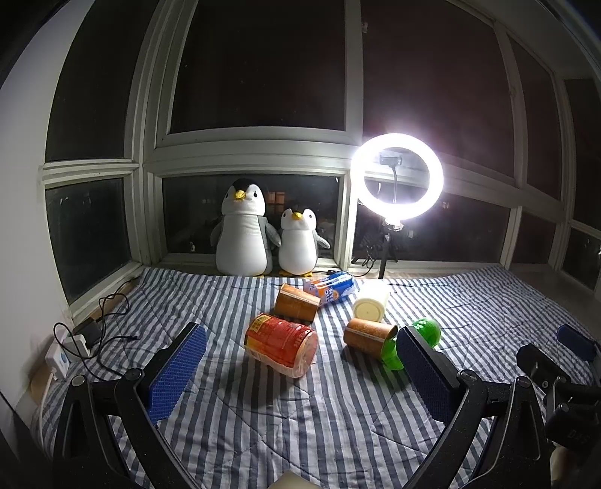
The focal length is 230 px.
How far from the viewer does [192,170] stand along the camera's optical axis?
68.3 cm

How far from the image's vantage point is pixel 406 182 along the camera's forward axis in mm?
703

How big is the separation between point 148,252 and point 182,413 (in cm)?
70.0

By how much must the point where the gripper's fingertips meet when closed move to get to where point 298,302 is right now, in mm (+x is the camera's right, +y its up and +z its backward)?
(-8, -63, -353)

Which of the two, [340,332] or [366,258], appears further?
[366,258]

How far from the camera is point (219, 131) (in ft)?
2.096

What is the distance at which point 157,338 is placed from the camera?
1.274 feet

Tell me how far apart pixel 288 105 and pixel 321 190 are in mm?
318

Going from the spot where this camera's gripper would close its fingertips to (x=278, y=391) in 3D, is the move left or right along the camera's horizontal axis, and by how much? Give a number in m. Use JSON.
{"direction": "left", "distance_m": 0.037}

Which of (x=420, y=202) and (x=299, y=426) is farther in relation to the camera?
(x=420, y=202)

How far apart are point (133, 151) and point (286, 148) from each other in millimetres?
555

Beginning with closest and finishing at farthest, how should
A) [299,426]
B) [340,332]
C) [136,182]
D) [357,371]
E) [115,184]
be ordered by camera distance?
[299,426] < [357,371] < [340,332] < [115,184] < [136,182]

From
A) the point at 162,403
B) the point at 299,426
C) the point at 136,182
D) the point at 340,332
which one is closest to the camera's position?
the point at 162,403

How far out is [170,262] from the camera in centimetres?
78.2

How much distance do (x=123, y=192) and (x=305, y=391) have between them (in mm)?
846

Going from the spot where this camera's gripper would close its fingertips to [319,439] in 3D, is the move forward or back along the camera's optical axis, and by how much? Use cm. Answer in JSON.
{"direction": "forward", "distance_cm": 10.5}

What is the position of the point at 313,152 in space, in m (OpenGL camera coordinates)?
(0.034, 0.325, -0.673)

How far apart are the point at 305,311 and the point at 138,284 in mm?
523

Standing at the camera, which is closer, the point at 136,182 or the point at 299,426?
the point at 299,426

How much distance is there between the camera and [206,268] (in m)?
0.743

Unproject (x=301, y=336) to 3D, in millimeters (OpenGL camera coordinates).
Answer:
(-1, -120, -332)

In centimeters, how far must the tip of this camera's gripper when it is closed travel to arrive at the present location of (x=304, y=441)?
23.3

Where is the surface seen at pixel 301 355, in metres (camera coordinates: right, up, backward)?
(-0.002, -0.146, -0.318)

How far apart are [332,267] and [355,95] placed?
613 mm

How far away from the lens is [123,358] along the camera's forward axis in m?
0.313

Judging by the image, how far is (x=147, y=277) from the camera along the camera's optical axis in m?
0.607

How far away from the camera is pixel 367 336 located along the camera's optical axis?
0.382 metres
